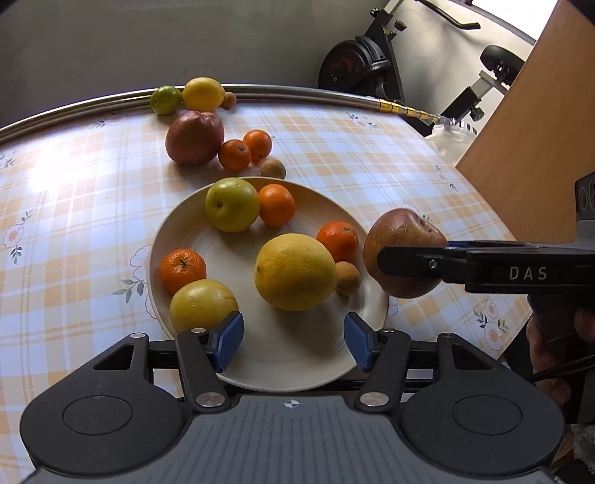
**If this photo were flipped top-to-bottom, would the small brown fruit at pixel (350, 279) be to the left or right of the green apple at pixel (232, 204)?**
Right.

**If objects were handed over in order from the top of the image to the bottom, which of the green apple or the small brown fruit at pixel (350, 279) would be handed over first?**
The green apple.

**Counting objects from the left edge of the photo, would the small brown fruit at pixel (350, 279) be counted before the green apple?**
No.

